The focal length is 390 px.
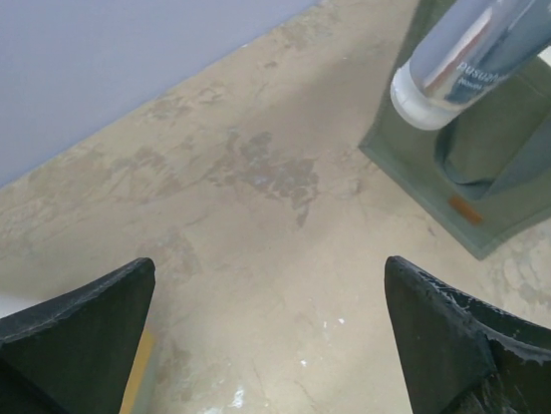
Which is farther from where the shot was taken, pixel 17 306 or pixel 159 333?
pixel 159 333

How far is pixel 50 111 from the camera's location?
0.560 m

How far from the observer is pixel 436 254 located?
0.543 meters

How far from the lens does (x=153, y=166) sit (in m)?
0.604

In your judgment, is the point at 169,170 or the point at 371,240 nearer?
the point at 371,240

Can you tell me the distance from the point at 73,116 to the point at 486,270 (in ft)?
2.124

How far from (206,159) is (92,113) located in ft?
0.630

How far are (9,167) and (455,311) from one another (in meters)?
0.659

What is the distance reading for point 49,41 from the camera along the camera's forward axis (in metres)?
0.494

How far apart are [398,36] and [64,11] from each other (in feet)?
1.856

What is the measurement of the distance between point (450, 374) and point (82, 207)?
1.917ft

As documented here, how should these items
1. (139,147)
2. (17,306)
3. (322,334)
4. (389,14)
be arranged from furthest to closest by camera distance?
(389,14) → (139,147) → (322,334) → (17,306)

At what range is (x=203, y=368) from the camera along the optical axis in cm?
48.1

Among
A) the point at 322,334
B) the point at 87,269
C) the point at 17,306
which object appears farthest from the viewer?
the point at 87,269

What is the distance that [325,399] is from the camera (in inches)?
18.32

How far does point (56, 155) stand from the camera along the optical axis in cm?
61.4

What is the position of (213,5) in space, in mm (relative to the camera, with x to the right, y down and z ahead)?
(-99, -323, 617)

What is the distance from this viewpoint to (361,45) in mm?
721

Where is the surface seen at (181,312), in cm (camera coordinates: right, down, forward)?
(-12.1, 13.7, 51.0)

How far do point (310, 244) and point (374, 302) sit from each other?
116 mm

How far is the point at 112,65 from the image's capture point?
0.575m

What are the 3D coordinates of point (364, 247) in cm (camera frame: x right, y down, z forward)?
(12.6, 5.8, 54.8)

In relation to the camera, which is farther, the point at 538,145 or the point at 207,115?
the point at 207,115
